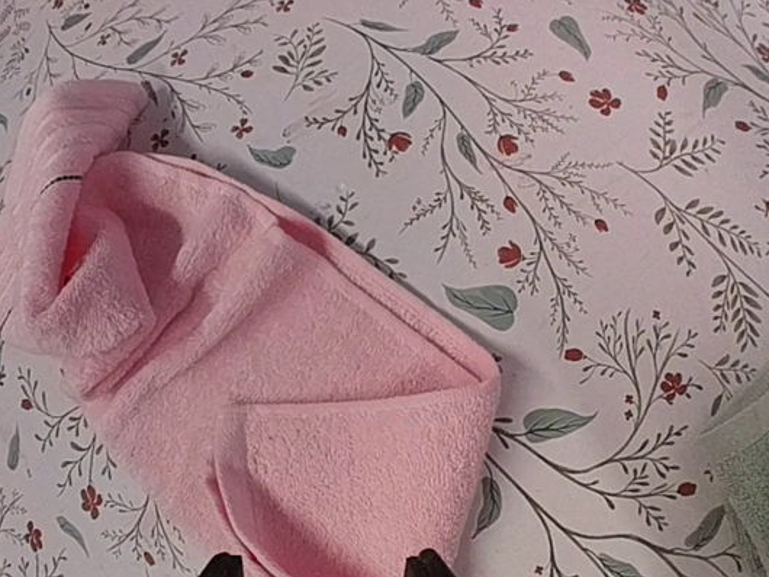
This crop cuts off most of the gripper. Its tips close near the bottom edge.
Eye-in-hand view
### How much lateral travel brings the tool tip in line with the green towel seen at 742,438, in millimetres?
Right 167 mm

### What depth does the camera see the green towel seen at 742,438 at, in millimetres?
142 mm

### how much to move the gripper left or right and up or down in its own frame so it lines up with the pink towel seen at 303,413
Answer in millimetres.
Left 7 mm, then down 43 mm

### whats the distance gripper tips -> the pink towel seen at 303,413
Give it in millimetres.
125 mm

